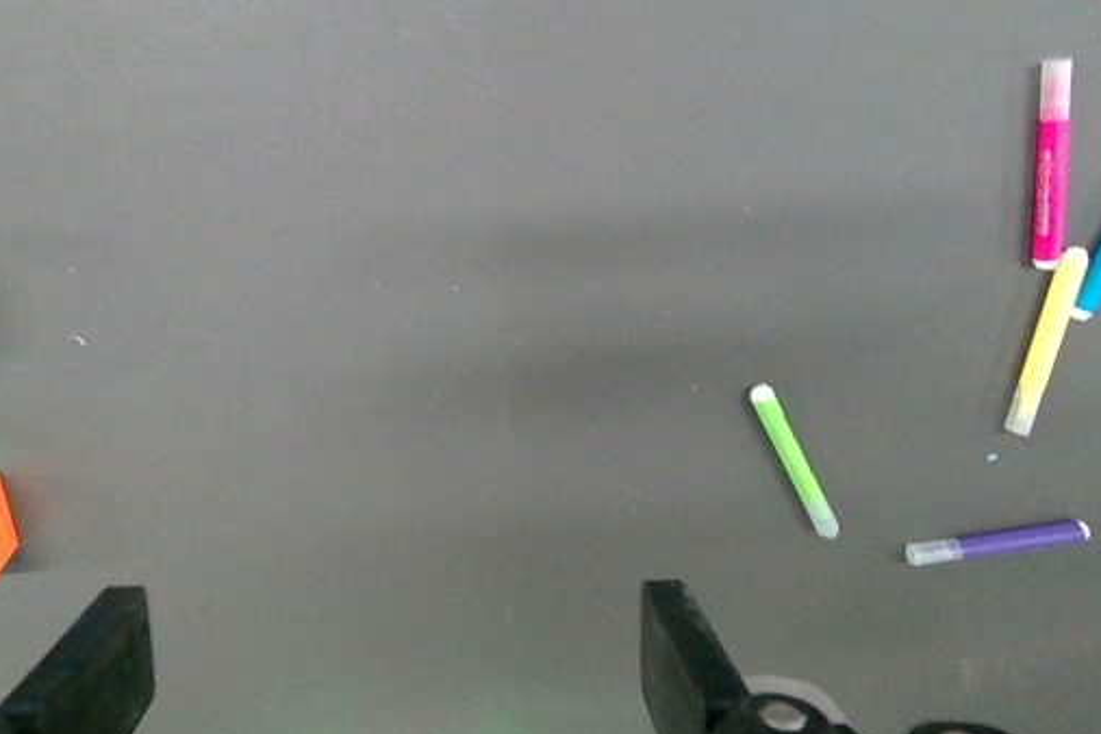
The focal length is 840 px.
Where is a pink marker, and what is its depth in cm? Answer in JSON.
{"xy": [1056, 77], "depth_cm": 50.7}
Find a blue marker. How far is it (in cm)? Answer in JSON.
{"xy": [1099, 287], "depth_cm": 54.7}
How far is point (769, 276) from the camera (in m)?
0.54
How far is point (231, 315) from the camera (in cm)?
53.1
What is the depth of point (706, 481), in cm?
58.9
